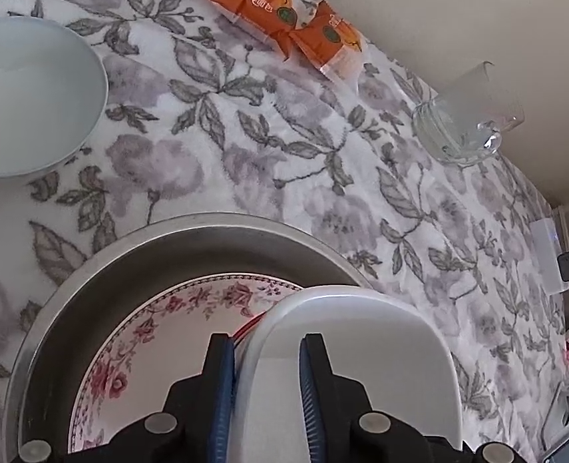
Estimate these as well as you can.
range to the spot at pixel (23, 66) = 199 millimetres
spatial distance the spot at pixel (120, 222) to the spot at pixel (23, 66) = 119 millimetres
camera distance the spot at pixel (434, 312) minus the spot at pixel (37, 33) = 160 millimetres
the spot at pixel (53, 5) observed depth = 252 millimetres
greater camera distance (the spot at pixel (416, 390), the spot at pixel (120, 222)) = The spot at pixel (120, 222)
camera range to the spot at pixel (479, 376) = 358 millimetres
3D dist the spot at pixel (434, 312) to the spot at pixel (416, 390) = 211 millimetres
